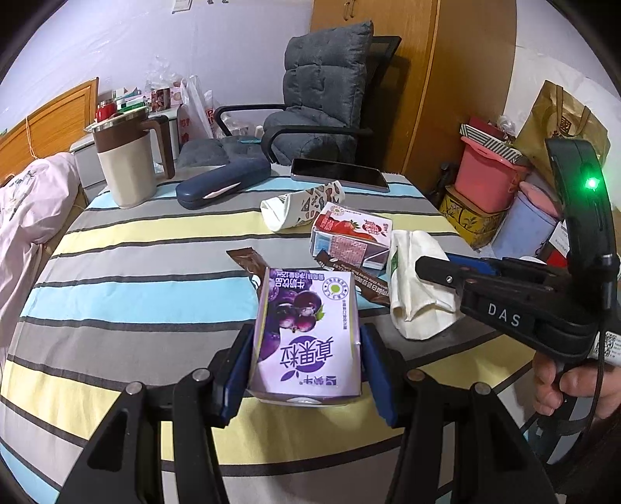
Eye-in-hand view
Which is further into the scene, the patterned paper cup seen at <299, 207> or the white tissue packet seen at <415, 291>?
Answer: The patterned paper cup.
Tell me which of the red strawberry carton seen at <349, 237> and the dark blue case seen at <223, 182> is more distant from the lens.
Answer: The dark blue case.
In this picture, how far from the camera is the phone seen at <340, 175>?
Answer: Around 14.3 in.
Judging by depth only, is the striped tablecloth seen at <117, 279> nearer to the viewer than the purple milk carton seen at <307, 333>? Answer yes or no.
Answer: No.
From the camera, how far is the beige jug seen at <128, 163>?
Answer: Around 8.8 in.
How long would a straight line from the grey chair seen at <322, 97> to the beige jug seen at <128, 163> be?
Answer: Around 19.2 in.
Along the viewing direction, how far away is the point at <365, 89>?
Answer: Around 17.0 in.
How far is the phone seen at <340, 175> to the white tissue packet seen at <415, 291>?
Answer: Around 10.3 in.
